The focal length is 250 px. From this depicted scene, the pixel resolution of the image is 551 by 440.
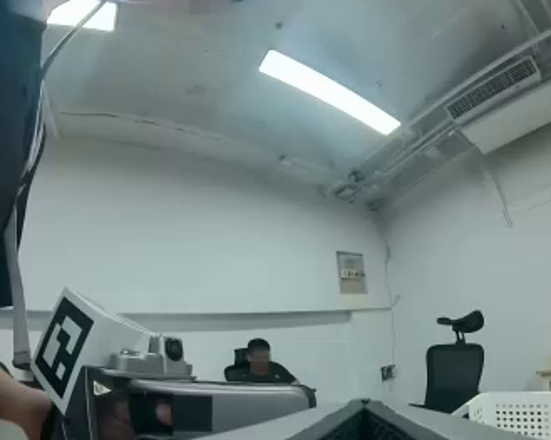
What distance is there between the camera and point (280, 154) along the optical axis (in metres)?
2.897

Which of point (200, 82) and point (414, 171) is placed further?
point (414, 171)

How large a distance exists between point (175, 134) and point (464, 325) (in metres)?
3.121

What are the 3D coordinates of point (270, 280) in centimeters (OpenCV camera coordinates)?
(-7.1, 63.9, 273.1)

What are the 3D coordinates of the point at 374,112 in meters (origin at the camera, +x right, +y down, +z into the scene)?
(0.771, -0.944, 2.031)

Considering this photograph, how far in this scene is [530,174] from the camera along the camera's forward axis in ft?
5.774

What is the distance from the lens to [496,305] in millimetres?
1814

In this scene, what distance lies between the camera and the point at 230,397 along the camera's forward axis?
11.7 centimetres

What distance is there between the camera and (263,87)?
243.1 centimetres

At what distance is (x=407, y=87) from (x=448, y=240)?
71.72 inches

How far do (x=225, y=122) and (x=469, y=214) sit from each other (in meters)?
2.891

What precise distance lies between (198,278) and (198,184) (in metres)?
1.011

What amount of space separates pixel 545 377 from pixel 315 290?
2440mm

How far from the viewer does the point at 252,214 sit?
9.797 ft

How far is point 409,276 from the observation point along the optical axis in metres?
3.057

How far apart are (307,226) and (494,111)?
94.81 inches

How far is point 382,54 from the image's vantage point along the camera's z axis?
6.760 ft

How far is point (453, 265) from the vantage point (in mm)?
2443

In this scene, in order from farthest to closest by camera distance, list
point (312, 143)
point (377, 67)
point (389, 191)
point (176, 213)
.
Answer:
1. point (389, 191)
2. point (312, 143)
3. point (176, 213)
4. point (377, 67)

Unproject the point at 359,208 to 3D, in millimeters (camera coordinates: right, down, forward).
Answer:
(1257, -213, 3779)

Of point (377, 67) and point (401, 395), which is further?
point (401, 395)

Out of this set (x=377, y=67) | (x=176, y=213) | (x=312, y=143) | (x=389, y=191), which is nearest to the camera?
(x=377, y=67)
